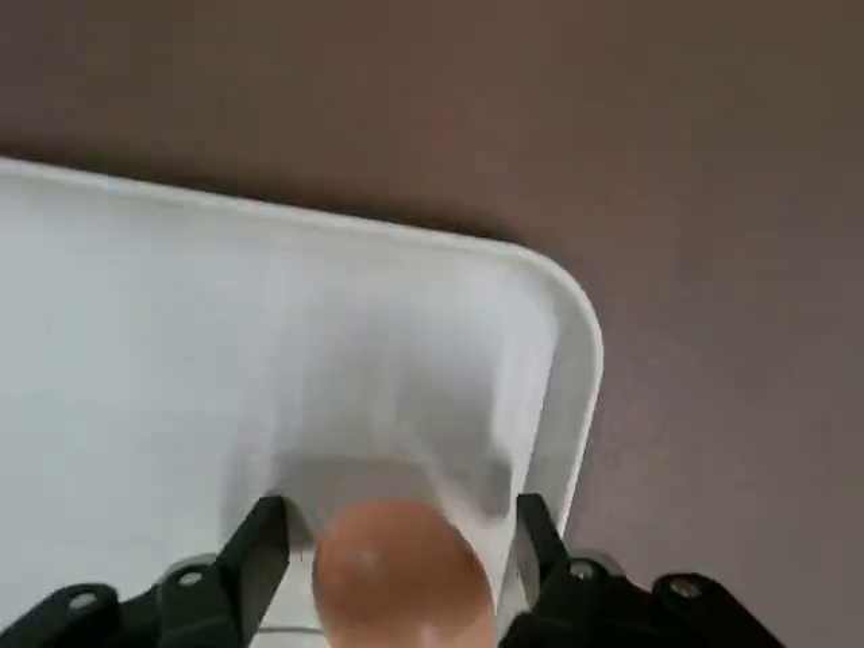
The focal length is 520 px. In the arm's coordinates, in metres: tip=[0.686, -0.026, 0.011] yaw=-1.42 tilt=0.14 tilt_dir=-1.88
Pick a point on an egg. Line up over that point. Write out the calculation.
Egg: at (400, 581)
Spot straight below the gripper: (405, 509)
Gap right in the image ~ -0.002 m
Gap up in the image ~ -0.003 m
Image right, in the arm's axes = (cos(yaw), sin(yaw)) = (cos(-1.42), sin(-1.42)) = (0.150, -0.989)
Image up, in the arm's axes = (-sin(yaw), cos(yaw)) = (0.989, 0.150)
Move = gap right * image right + gap up * image up = -0.002 * (0.150, -0.989) + (-0.003) * (0.989, 0.150) = (-0.003, 0.002) m
New position = tip + move = (0.686, -0.026) + (-0.003, 0.002) = (0.683, -0.024) m
Distance to move = sqrt((-0.003)**2 + 0.002**2) = 0.004 m
Lined up already (within 0.02 m)? 0.004 < 0.02, so yes
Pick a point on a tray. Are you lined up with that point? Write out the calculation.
Tray: at (208, 351)
Spot straight below the gripper: (405, 509)
Gap right in the image ~ -0.052 m
Gap up in the image ~ 0.050 m
Image right, in the arm's axes = (cos(yaw), sin(yaw)) = (cos(-1.42), sin(-1.42)) = (0.150, -0.989)
Image up, in the arm's axes = (-sin(yaw), cos(yaw)) = (0.989, 0.150)
Move = gap right * image right + gap up * image up = -0.052 * (0.150, -0.989) + 0.050 * (0.989, 0.150) = (0.042, 0.059) m
New position = tip + move = (0.686, -0.026) + (0.042, 0.059) = (0.728, 0.033) m
Distance to move = sqrt(0.042**2 + 0.059**2) = 0.072 m
Lined up (within 0.02 m)? 0.072 >= 0.02, so no
